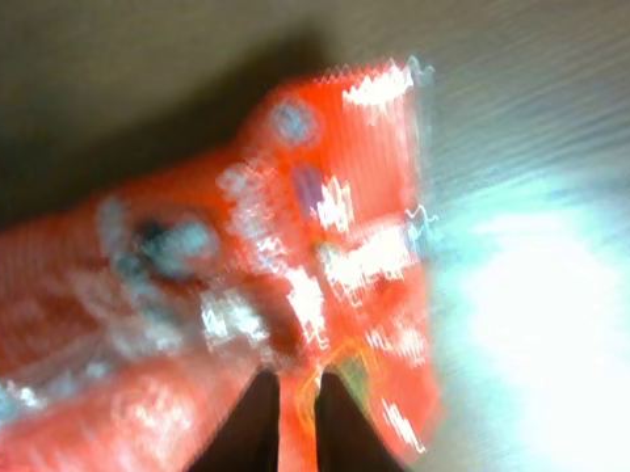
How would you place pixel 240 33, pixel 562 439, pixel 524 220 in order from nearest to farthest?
1. pixel 240 33
2. pixel 524 220
3. pixel 562 439

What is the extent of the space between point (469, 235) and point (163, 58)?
9.5cm

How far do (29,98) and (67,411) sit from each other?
0.278 ft

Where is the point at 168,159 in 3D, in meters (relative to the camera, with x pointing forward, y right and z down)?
(0.109, -0.038, -0.020)

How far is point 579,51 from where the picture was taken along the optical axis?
0.111m

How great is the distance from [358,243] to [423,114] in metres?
0.038

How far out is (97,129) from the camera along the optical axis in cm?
10.5

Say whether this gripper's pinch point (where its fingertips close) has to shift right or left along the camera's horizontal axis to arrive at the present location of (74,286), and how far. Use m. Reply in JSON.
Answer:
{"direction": "left", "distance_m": 0.059}

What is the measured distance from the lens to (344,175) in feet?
0.370

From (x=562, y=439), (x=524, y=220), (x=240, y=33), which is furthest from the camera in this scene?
(x=562, y=439)

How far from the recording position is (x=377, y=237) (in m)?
0.124

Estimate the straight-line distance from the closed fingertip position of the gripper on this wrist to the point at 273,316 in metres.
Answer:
0.026

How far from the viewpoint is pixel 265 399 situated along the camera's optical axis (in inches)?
3.00

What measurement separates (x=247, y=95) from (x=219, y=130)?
0.011 meters

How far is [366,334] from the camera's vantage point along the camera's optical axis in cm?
12.7

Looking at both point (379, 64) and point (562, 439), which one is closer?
point (379, 64)

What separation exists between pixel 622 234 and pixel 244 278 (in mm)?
111

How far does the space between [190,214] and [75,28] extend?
5.2cm

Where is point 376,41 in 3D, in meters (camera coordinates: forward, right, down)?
(0.106, 0.015, -0.048)

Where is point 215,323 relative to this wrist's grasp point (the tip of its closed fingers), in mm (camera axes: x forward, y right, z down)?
(23, -23, -10)

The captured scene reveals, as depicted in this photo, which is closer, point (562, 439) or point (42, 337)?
point (42, 337)

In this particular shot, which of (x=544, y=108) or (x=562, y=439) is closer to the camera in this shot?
(x=544, y=108)

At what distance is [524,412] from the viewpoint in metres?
0.146

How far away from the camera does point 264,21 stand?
10.2cm

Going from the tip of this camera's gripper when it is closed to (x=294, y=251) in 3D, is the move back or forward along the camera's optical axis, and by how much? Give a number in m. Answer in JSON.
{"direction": "forward", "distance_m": 0.019}

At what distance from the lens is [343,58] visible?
4.18 inches

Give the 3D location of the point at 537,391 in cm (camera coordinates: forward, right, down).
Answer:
(14.3, 7.3, 5.1)
